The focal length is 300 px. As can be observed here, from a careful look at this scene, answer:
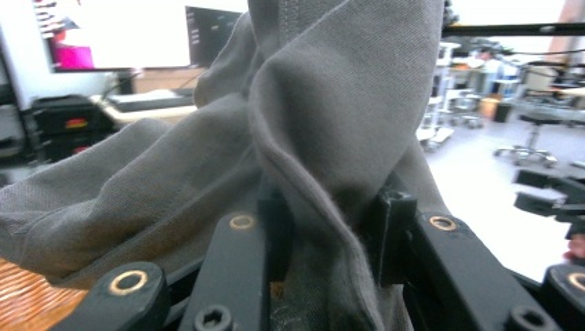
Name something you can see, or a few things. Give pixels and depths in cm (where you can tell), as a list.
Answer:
- cloth (324, 124): 7.3 cm
- basket (20, 305)

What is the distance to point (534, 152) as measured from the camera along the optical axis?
9.005 feet

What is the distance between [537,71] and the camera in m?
3.73

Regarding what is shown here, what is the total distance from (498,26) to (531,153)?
2.23m

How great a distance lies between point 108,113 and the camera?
126.8 cm

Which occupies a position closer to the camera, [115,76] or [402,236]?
[402,236]

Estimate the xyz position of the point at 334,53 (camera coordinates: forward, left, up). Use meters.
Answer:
(0.075, -0.010, 0.028)

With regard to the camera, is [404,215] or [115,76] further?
[115,76]

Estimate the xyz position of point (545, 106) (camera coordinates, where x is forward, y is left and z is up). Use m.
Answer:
(3.600, -3.058, 0.720)

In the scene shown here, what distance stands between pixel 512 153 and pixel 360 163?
10.990ft

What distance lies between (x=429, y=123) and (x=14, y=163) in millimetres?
3368

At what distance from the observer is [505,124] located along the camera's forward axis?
3730 mm

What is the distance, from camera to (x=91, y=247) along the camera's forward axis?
0.365 feet

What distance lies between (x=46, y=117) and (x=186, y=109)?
1.51 meters

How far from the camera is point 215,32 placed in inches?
67.20

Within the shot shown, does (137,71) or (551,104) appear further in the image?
(551,104)

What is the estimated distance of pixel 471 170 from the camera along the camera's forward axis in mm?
2431

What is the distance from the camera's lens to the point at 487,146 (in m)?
2.96
